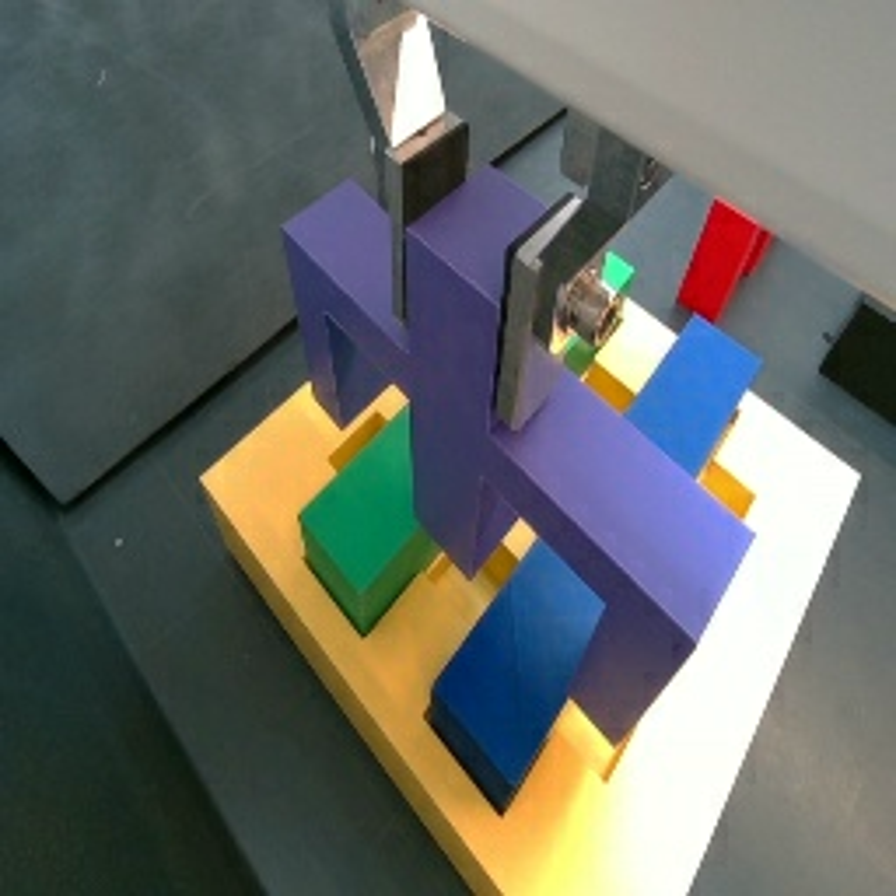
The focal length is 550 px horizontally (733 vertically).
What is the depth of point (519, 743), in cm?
18.0
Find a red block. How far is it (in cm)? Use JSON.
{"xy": [733, 243], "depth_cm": 35.9}
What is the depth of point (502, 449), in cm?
14.5
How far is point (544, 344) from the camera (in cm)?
12.2
